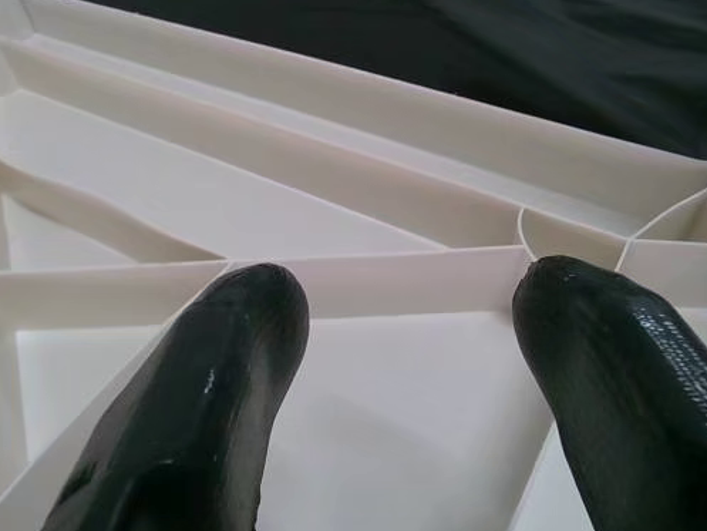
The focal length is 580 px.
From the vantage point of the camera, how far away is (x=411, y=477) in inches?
6.00

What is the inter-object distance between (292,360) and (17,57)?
0.296 meters

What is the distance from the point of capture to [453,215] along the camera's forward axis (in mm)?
203

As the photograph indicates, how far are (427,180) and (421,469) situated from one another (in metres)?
0.098

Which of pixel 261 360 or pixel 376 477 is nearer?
pixel 261 360

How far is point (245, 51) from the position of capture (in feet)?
0.894

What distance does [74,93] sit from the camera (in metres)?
0.295

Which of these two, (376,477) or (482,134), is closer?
(376,477)

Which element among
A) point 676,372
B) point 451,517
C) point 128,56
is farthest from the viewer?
point 128,56

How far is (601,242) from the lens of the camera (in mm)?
177

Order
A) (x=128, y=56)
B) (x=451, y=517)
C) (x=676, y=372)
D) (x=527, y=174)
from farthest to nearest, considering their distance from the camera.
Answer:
(x=128, y=56) → (x=527, y=174) → (x=451, y=517) → (x=676, y=372)

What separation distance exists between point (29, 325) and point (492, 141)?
18.0 cm

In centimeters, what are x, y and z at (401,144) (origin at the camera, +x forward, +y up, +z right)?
(25.0, 5.2, 2.1)

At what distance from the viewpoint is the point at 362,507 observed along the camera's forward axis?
0.150 meters

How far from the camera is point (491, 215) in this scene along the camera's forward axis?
194 millimetres

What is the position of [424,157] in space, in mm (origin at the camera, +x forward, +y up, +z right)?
(244, 46, 30)

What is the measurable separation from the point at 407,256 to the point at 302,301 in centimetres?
8.2

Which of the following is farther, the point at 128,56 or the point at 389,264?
the point at 128,56

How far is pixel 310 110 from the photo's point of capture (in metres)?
0.270

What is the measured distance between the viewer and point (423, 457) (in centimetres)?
15.5

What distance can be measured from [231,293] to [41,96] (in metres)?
0.286

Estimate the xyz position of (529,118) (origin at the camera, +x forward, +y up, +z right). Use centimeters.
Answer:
(21.4, 5.5, 6.6)

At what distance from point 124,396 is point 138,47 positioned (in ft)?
0.935
